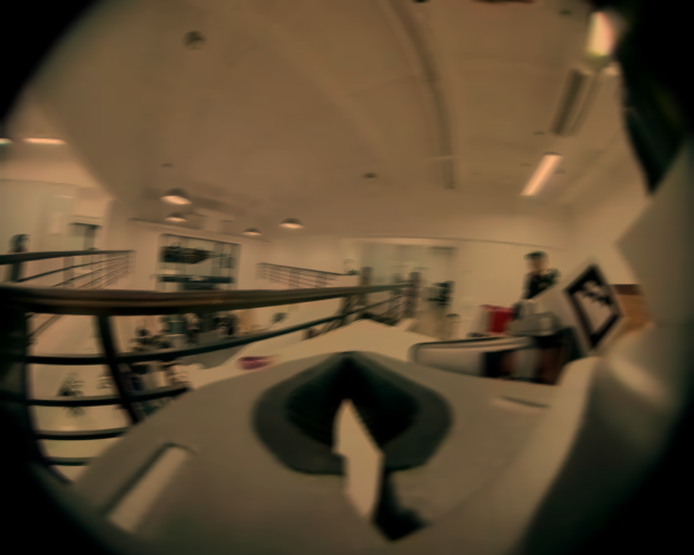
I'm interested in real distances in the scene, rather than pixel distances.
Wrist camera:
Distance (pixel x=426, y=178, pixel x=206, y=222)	6.98 m
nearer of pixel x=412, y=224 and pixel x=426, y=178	pixel x=426, y=178
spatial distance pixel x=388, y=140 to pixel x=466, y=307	3.64 m
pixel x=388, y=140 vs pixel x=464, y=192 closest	pixel x=388, y=140
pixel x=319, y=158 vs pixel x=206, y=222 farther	pixel x=206, y=222
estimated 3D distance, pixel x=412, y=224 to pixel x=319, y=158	2.85 m
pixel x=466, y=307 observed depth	2.90 m
